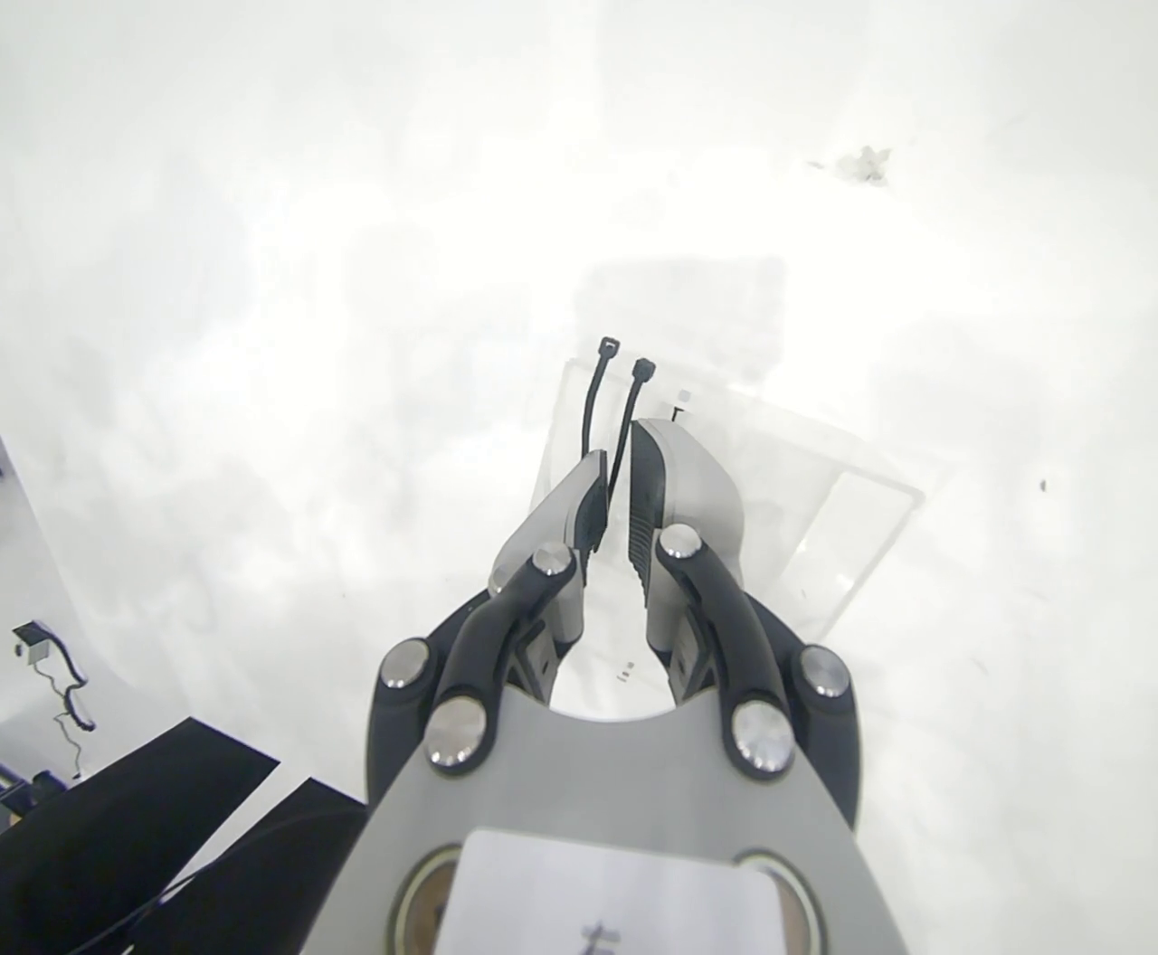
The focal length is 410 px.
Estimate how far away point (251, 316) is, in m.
0.186
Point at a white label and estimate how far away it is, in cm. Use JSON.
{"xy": [520, 893], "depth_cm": 4.4}
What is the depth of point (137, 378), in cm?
22.1
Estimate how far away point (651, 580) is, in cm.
8.8
